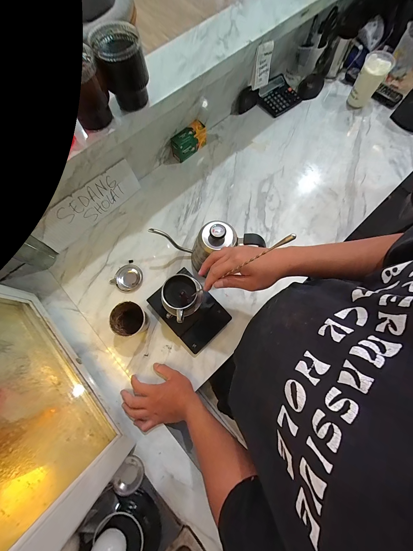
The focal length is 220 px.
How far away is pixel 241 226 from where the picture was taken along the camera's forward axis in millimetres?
648

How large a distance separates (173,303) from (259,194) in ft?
1.46

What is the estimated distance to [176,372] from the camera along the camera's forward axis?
1.677 ft

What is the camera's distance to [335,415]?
0.555ft

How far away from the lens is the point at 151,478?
1.524 feet

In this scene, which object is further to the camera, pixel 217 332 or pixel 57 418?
pixel 217 332

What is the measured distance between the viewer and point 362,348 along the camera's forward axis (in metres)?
0.19

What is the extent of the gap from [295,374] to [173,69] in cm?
63.5

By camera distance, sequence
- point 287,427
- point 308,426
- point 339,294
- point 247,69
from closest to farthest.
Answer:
point 308,426 → point 287,427 → point 339,294 → point 247,69

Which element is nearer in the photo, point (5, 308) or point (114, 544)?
point (114, 544)

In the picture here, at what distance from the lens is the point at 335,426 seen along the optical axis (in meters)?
0.16

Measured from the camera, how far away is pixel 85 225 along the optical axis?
2.045 ft

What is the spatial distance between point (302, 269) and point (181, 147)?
541mm

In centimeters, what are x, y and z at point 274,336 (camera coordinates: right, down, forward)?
(9.4, 8.4, 30.4)

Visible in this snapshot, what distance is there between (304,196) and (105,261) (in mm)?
621

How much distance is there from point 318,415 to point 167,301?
32.6cm

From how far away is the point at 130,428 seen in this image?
1.602 feet

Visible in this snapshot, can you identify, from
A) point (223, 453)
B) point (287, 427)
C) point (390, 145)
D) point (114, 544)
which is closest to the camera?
point (287, 427)

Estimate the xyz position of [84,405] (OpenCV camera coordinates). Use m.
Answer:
(-0.237, 0.253, 0.427)

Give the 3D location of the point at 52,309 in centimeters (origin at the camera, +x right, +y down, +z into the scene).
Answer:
(-40.4, 8.8, 57.6)

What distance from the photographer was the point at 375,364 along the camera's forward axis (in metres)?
0.17

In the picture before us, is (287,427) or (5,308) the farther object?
(5,308)

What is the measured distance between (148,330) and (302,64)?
105.7cm
